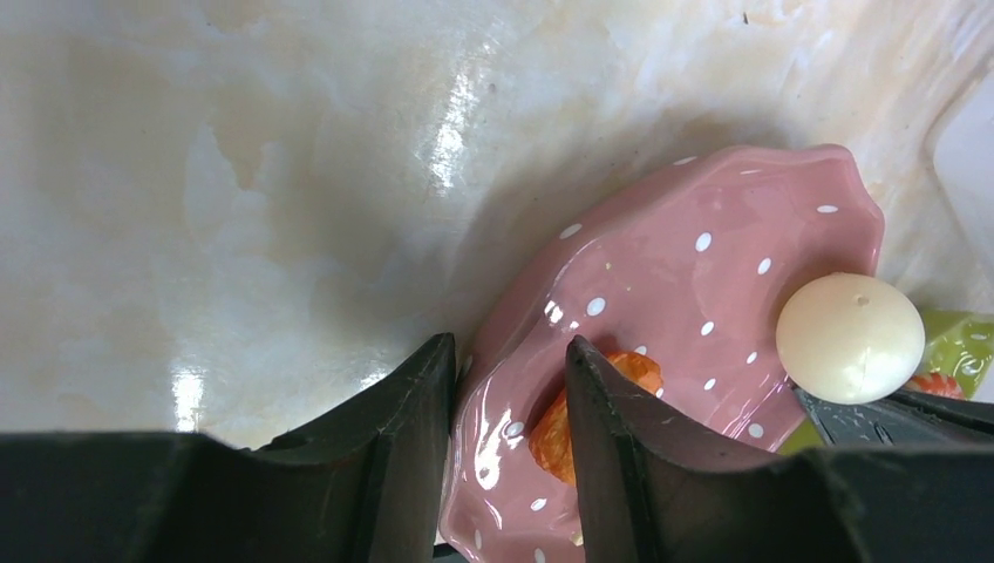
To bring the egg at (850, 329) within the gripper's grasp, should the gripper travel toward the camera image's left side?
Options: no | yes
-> no
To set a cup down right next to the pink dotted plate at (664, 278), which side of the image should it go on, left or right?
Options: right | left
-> right
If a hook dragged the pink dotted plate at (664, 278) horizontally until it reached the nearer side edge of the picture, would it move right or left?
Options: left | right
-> right
